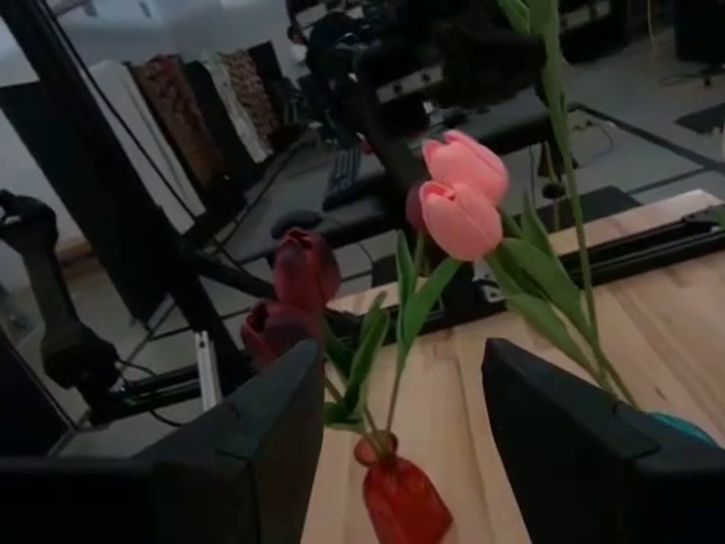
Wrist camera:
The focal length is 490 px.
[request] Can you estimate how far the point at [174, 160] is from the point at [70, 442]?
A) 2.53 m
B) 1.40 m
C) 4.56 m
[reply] A
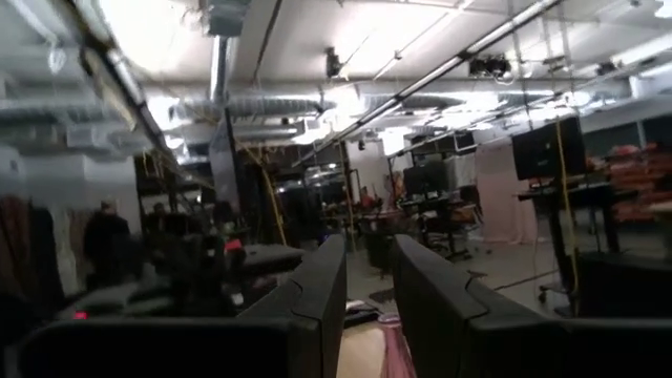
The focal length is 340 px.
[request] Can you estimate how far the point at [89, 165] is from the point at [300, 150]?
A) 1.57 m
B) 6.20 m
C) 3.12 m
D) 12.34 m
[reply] C
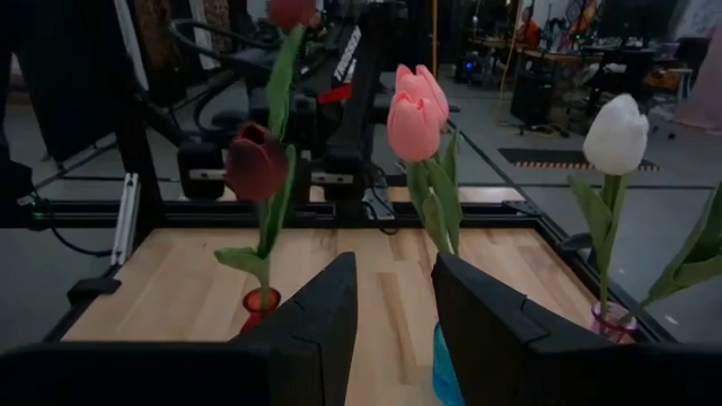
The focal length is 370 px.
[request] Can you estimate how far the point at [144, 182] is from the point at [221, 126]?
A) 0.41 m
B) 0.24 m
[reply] A
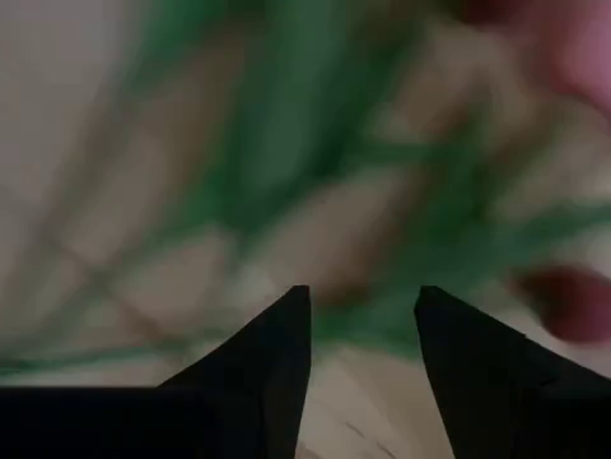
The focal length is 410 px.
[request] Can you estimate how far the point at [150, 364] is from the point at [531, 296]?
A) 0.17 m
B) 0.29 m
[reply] A
